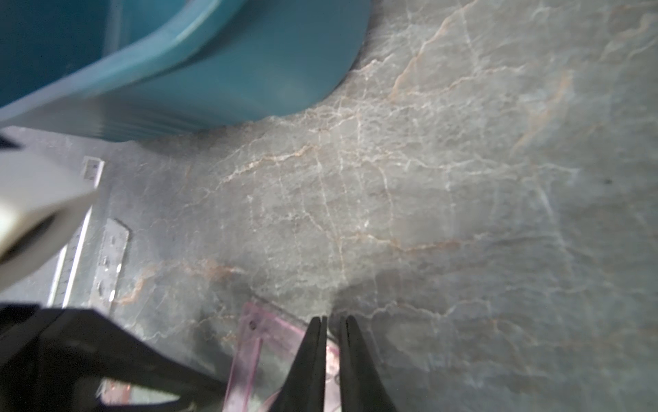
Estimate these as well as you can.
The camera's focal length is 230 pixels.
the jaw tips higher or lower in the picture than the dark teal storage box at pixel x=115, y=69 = Lower.
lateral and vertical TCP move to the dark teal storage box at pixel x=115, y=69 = Left: 6.2 centimetres / up: 9.0 centimetres.
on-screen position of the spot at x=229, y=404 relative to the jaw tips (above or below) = Below.
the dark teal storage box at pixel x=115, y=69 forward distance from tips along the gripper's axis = 1.1 centimetres.
